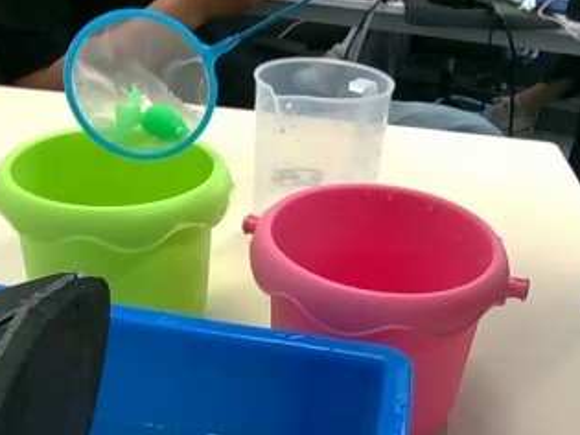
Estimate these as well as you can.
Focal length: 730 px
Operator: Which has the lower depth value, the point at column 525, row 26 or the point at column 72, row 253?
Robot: point at column 72, row 253
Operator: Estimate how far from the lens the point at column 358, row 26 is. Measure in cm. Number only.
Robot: 119.8
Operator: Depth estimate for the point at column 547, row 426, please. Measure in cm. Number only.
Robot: 33.2
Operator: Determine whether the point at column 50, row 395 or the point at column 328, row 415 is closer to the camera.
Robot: point at column 50, row 395
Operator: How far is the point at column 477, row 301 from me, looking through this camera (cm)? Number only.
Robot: 27.8
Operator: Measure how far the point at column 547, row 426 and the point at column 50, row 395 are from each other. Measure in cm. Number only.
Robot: 30.5
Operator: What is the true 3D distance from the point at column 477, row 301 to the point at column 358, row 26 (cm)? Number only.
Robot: 98.3
